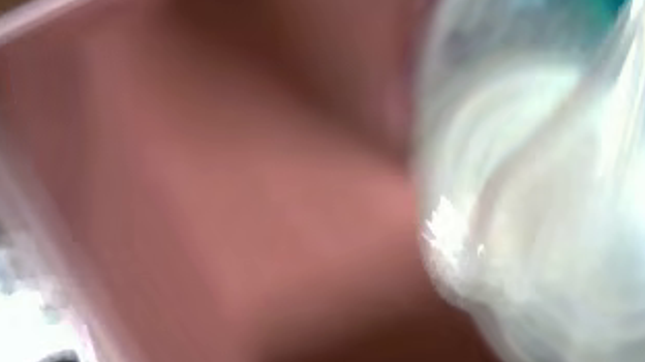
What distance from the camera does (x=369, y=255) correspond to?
0.857ft

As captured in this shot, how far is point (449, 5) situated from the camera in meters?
0.142

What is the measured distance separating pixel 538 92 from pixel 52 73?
15.4 centimetres

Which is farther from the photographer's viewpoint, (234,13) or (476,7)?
(234,13)

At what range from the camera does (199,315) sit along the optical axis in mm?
252

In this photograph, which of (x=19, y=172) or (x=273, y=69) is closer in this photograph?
(x=19, y=172)

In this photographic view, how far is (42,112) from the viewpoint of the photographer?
202 mm

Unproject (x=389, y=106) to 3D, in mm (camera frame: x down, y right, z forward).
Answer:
(-27, 25, 246)

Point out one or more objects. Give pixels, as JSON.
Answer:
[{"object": "white-capped bottle", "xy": [600, 226]}]

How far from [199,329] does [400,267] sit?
0.077 metres

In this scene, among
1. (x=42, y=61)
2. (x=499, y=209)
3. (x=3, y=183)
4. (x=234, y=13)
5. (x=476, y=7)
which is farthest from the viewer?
(x=234, y=13)

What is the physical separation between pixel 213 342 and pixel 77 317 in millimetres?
74

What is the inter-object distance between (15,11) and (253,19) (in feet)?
0.284

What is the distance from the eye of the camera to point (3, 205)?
0.589 feet

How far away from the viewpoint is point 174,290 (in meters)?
0.240

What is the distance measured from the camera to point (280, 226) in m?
0.263

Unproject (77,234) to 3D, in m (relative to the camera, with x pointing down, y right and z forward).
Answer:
(0.015, -0.068, 0.200)

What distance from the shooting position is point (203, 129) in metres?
0.256
